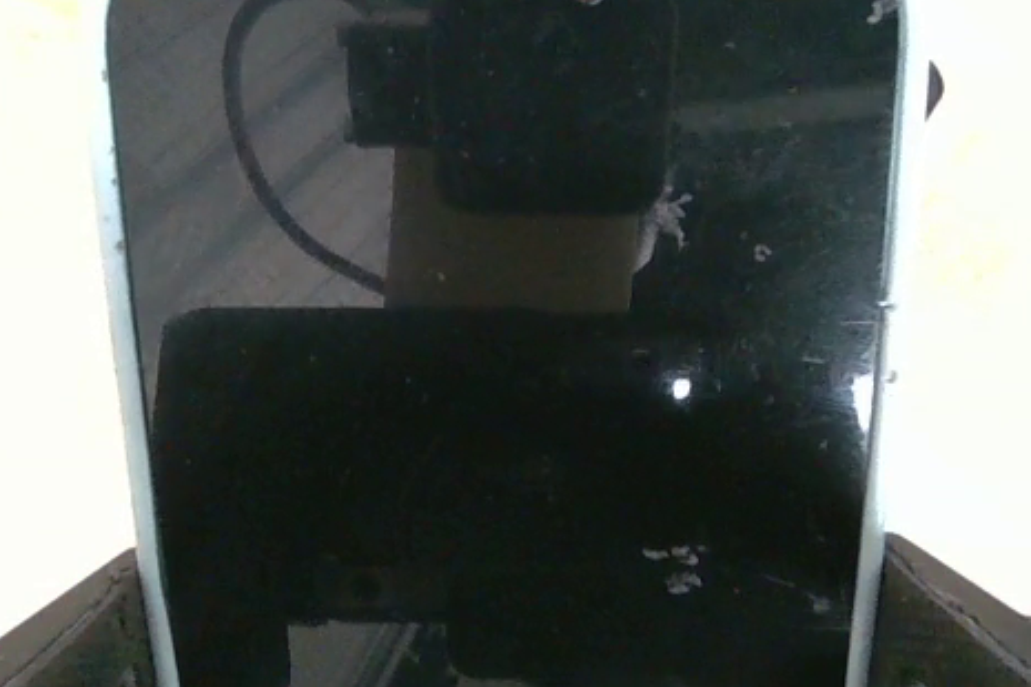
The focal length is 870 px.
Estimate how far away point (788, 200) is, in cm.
7.7
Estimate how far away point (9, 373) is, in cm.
23.1
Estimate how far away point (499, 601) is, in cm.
8.5
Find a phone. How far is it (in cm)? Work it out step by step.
Position in the image: (499, 200)
Endpoints: (118, 359), (890, 359)
Apparent span = 890 - 118 = 772 px
Real span ≈ 7.1 cm
Depth = focal length · real span / apparent span = 870 · 7.1 / 772 = 8.0 cm
